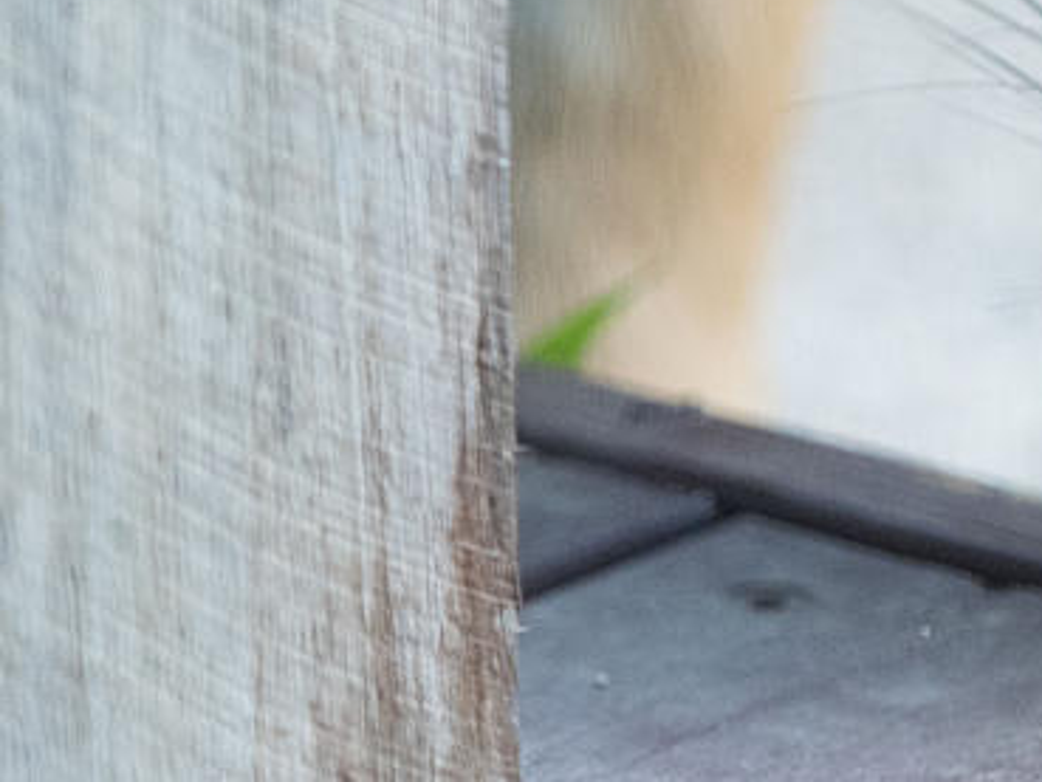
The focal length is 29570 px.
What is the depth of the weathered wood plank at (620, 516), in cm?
484.8
